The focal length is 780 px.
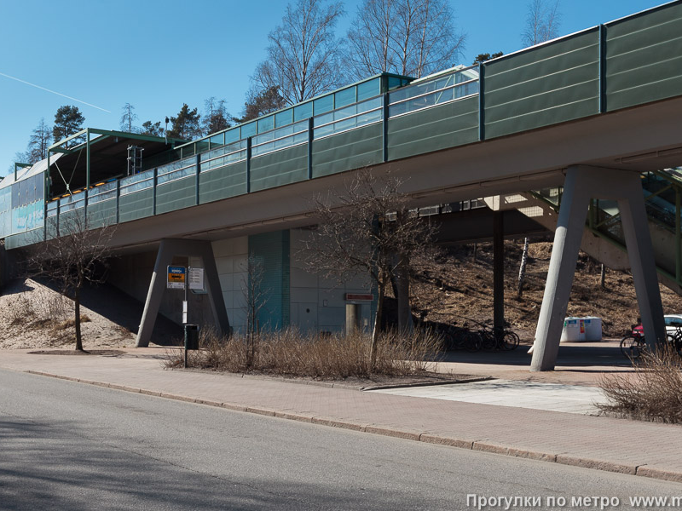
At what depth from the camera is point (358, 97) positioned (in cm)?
3012

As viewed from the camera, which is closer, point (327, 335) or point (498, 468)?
point (498, 468)

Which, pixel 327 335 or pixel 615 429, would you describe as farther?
pixel 327 335

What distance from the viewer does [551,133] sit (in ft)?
64.1

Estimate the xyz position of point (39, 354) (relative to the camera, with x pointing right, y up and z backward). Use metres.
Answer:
(-12.31, -4.06, -31.12)

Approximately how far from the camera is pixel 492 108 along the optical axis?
65.9 feet

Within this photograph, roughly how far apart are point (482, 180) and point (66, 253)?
19918 mm

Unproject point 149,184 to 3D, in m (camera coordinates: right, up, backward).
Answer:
(-8.75, 3.26, -35.14)

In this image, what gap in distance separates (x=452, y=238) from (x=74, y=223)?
64.7ft

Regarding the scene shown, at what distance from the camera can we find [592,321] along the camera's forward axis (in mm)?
45498

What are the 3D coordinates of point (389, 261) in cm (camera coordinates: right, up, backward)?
(119, -16, -1948)

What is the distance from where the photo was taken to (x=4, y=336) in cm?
4042

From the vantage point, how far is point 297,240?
3457cm

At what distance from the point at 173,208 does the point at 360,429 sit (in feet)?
77.2

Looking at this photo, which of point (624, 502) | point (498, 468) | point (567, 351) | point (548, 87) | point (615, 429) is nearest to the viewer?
point (624, 502)

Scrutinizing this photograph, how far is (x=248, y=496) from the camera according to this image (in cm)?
676

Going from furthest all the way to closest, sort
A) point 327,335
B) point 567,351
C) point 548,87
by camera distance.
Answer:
point 567,351 > point 327,335 > point 548,87

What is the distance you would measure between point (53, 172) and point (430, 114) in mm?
32268

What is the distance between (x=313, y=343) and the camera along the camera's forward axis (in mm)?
19274

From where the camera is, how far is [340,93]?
31.1 m

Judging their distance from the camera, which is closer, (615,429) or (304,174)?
(615,429)

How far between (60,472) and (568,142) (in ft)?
51.3

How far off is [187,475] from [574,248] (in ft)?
48.5
